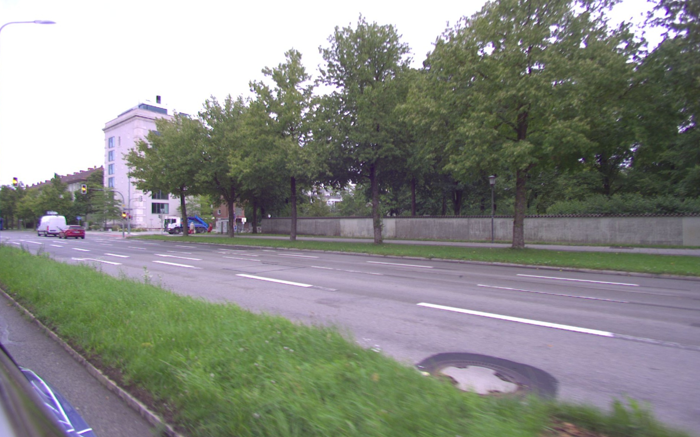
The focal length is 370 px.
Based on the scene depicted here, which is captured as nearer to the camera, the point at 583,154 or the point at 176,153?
the point at 583,154

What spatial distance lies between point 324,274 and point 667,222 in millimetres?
22947

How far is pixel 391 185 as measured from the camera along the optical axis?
42.9m

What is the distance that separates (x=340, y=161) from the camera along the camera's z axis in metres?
20.2

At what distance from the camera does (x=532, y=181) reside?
149 ft

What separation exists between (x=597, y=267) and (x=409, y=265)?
639 cm

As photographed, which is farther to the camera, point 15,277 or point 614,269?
point 614,269

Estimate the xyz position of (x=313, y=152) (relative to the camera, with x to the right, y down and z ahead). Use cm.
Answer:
(-207, -358, 2035)

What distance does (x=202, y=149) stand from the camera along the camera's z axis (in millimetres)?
28321

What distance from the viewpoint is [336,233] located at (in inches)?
1529

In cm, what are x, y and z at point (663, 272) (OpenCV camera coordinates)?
(974, 162, 1155)

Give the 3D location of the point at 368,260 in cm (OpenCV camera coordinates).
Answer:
(81, 183, 1664)

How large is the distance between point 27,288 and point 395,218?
29.7 metres

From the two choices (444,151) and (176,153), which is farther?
(176,153)

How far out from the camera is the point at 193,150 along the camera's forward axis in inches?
1157

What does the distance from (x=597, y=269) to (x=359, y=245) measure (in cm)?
1294

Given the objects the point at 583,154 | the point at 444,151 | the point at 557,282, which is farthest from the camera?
the point at 444,151

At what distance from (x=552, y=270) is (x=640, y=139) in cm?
541

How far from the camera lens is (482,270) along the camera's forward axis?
12516mm

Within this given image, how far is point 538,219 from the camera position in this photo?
1052 inches

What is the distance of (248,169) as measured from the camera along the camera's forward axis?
23842mm

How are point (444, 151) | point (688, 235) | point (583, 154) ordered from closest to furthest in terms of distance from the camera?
point (583, 154), point (444, 151), point (688, 235)

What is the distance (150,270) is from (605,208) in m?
27.3
